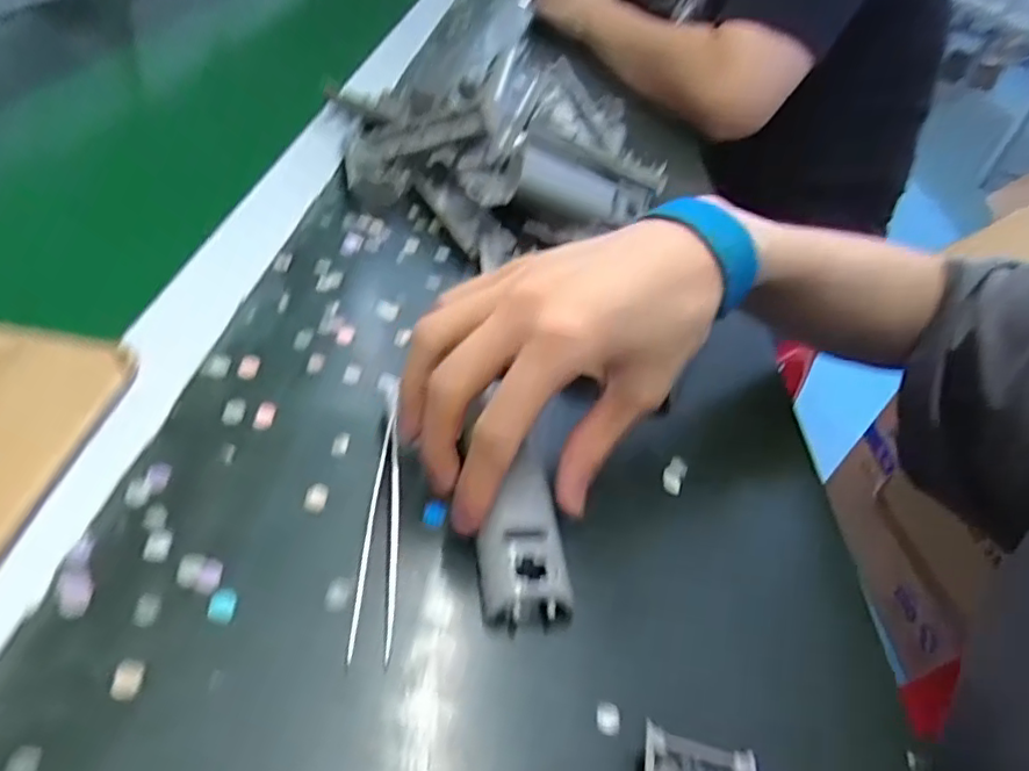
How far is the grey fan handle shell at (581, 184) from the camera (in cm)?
46.4
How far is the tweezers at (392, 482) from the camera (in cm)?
25.6
